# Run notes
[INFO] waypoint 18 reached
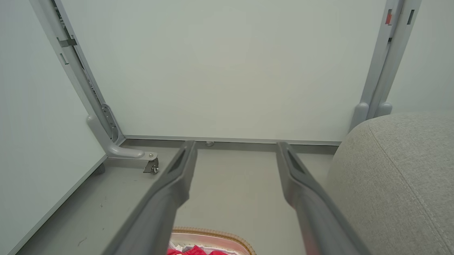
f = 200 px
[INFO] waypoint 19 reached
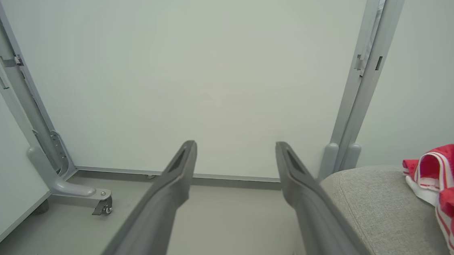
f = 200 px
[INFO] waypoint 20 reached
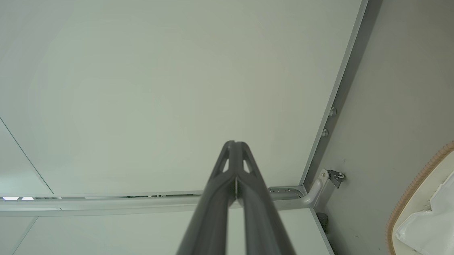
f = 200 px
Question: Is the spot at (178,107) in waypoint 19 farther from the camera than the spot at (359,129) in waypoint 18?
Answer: Yep.

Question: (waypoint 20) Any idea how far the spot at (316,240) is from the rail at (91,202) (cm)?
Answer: 84.2

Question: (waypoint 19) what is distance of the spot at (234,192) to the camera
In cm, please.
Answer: 69.8

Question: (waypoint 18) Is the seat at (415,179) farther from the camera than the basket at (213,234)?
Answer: Nope.

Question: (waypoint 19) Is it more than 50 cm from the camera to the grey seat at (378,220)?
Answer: Nope.

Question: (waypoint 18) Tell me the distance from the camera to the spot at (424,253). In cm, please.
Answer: 18.7

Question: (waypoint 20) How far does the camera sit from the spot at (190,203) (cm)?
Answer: 79.9

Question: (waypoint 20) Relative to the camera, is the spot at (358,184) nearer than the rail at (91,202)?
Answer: Yep.

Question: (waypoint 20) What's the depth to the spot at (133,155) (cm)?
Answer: 72.9

